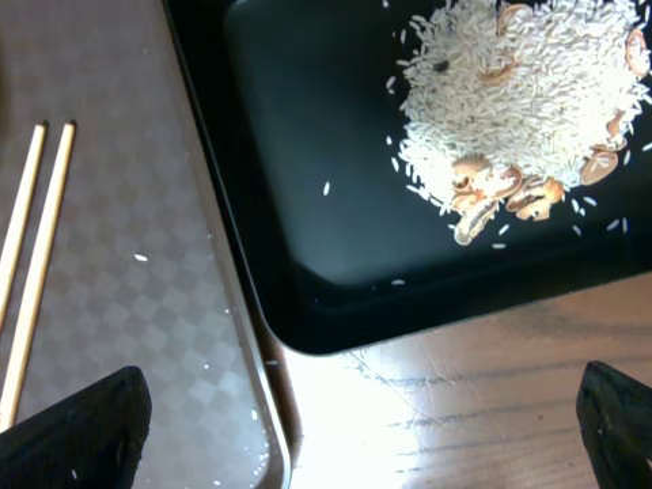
| the spot at pixel column 159, row 317 observed depth (cm) | 25 |
| Distance (the spot at pixel column 500, row 97, the spot at pixel column 342, row 31) (cm) | 8 |
| depth at the spot at pixel column 319, row 443 (cm) | 25 |
| the spot at pixel column 500, row 97 camera depth (cm) | 21 |
| the spot at pixel column 342, row 31 camera distance (cm) | 22 |
| direct distance the spot at pixel column 245, row 414–the spot at pixel column 319, row 443 (cm) | 4 |
